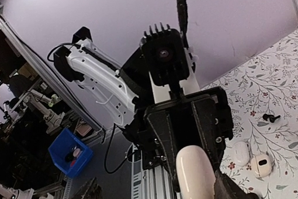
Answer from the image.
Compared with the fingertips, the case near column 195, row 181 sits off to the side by 2.3 centimetres to the right.
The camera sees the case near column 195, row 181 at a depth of 10.9 centimetres.
